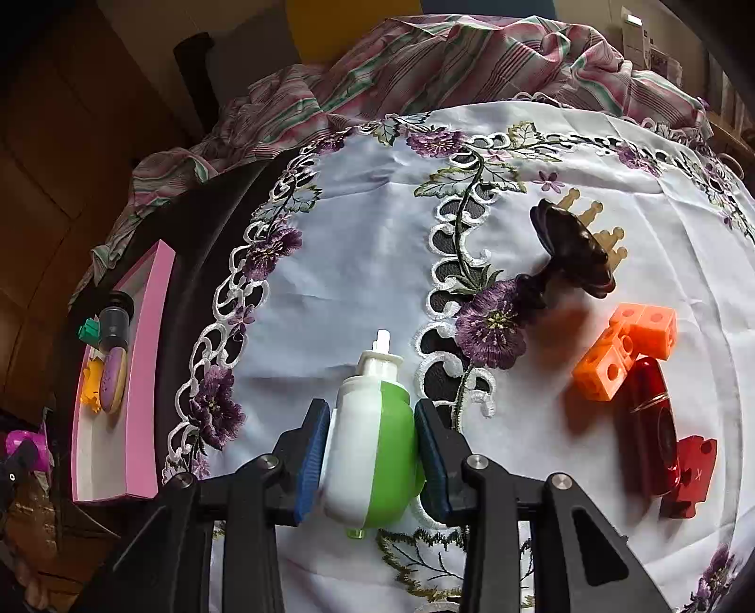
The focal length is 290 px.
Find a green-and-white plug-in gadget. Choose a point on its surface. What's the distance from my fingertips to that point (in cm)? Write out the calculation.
Where the fingertips would meet: pixel (373, 409), depth ~ 12.9 cm
Green-and-white plug-in gadget: pixel (371, 473), depth ~ 8.6 cm
Ahead = object depth - fingertip depth = 8.6 - 12.9 = -4.3 cm
Right of the fingertips ~ -0.1 cm
Down from the fingertips ~ 1.1 cm
Distance = sqrt(ahead**2 + right**2 + down**2) = sqrt((-4.3)**2 + (-0.1)**2 + 1.1**2) = 4.4 cm
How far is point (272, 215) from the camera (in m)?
0.27
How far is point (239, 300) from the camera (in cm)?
21.9
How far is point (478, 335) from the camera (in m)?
0.15
